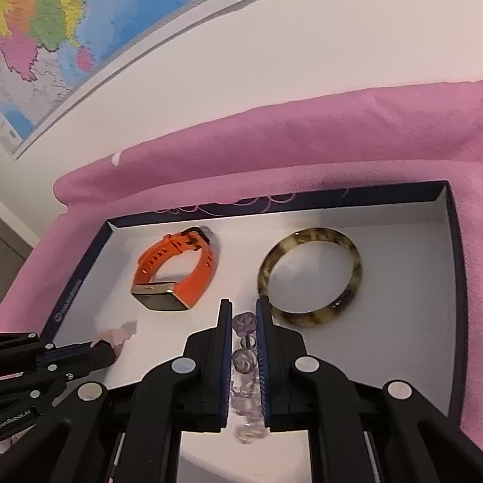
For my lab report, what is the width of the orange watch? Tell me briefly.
In reality, the orange watch is 67 mm wide.

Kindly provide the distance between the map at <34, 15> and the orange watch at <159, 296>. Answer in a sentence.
The orange watch at <159, 296> lies at a distance from the map at <34, 15> of about 363 mm.

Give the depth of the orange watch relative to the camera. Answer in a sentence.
In camera coordinates, the orange watch has a depth of 191 mm.

